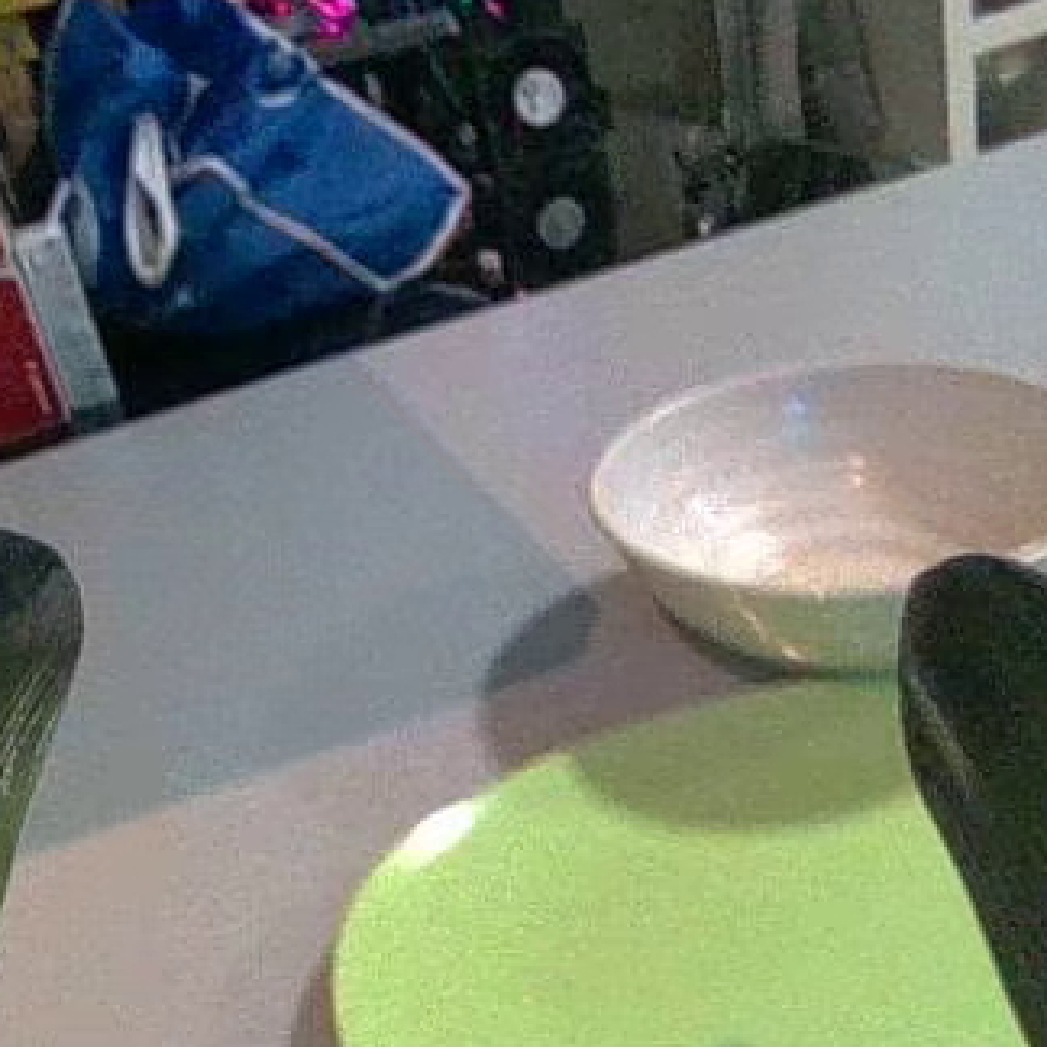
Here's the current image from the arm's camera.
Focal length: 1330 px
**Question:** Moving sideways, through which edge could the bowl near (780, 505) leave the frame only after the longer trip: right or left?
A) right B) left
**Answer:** B

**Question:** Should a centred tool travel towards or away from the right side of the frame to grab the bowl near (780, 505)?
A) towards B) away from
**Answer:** A

